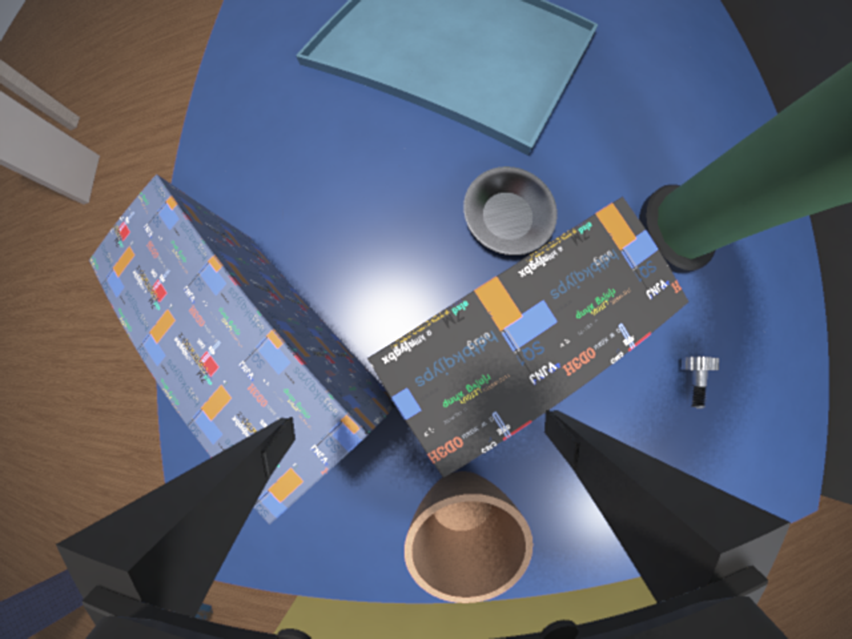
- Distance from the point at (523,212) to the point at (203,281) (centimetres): 27
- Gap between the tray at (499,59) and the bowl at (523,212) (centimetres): 3
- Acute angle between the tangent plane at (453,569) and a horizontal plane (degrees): 84
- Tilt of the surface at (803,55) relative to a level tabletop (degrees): 90
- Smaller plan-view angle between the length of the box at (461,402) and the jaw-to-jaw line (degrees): 31
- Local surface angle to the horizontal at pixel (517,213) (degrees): 0
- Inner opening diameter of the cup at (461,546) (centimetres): 8
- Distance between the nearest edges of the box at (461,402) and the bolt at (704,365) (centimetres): 6
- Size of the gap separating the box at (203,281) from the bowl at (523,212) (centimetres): 14
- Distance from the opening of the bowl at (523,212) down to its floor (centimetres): 2
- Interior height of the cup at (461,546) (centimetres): 9
